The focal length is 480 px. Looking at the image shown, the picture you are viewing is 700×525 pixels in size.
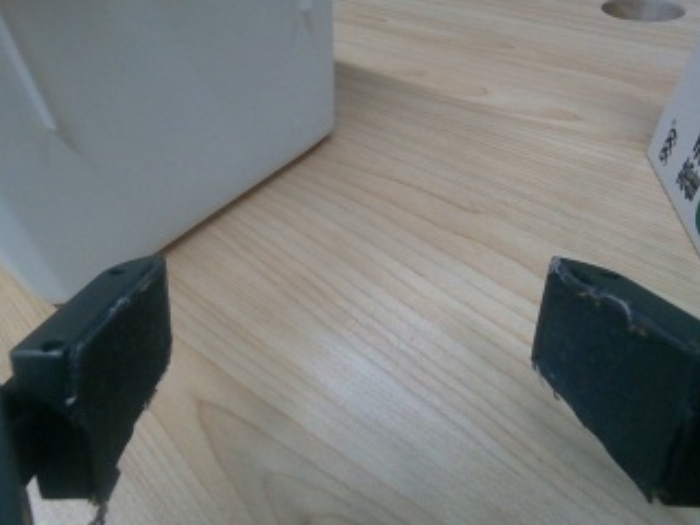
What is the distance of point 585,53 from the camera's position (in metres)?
0.30

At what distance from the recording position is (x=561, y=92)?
26.7cm

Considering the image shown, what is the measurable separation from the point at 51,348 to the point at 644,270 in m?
0.18

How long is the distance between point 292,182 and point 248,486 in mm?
134

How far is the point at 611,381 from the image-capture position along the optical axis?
8.0 centimetres

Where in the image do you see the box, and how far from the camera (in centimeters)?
[114,108], 13.9 centimeters

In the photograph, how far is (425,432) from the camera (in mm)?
134

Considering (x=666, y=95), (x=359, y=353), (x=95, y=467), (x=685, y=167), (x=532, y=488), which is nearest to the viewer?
(x=95, y=467)

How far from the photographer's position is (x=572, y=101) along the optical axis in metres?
0.26

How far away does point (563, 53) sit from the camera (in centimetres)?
30.1

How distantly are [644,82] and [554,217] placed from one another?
13.6cm

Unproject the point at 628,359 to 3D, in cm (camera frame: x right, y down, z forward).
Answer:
(4.2, 1.5, 7.6)

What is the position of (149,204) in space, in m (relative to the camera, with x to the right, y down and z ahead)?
(-0.072, -0.021, 0.166)

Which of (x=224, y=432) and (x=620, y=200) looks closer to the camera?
(x=224, y=432)

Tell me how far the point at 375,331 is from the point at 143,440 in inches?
3.08

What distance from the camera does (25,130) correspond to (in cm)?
12.1

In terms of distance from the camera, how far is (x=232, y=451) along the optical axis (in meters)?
0.13

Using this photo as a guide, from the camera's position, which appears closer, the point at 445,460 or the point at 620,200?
the point at 445,460
